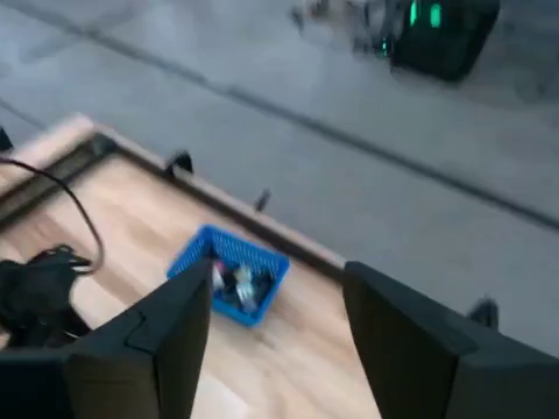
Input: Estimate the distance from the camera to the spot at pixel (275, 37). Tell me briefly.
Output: The depth is 3.08m.
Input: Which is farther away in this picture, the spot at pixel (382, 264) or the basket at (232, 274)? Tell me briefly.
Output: Looks like the spot at pixel (382, 264).
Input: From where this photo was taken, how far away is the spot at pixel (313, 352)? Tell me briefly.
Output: The camera is 0.54m from the spot at pixel (313, 352).
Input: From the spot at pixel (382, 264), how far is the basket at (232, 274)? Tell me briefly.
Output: 1.27m
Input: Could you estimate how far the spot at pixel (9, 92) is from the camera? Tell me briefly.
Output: 2.32m from the camera.
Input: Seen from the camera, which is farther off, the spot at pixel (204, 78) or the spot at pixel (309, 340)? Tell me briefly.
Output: I think the spot at pixel (204, 78).
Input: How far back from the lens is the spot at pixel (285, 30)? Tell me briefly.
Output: Estimated at 3.17m.
